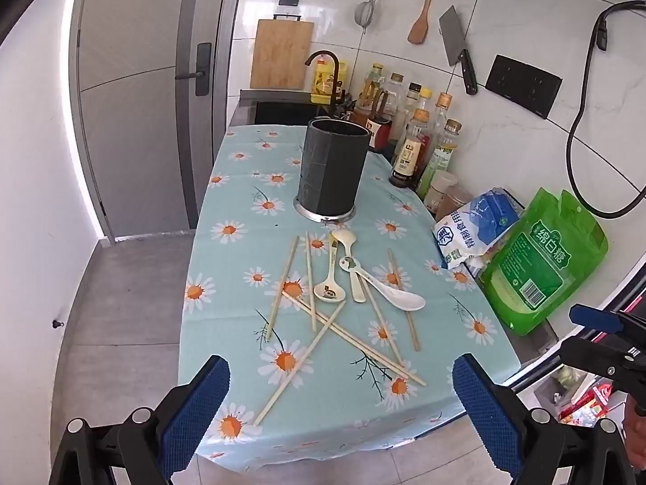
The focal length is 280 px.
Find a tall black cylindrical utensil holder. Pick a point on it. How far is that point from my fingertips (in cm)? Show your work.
Where the fingertips would meet: pixel (343, 353), depth: about 13.1 cm
Tall black cylindrical utensil holder: pixel (336, 144), depth: about 38.7 cm
Forward = object depth - fingertip depth = 38.7 - 13.1 = 25.6 cm
Right of the fingertips: about -1.2 cm
Down from the fingertips: about -24.1 cm
Total distance = sqrt(forward^2 + right^2 + down^2) = sqrt(25.6^2 + (-1.2)^2 + (-24.1)^2) = 35.2 cm
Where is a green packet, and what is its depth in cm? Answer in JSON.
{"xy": [555, 244], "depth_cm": 32.7}
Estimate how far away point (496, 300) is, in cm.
42.5
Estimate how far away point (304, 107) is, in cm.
111.6
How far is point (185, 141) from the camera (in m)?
1.148
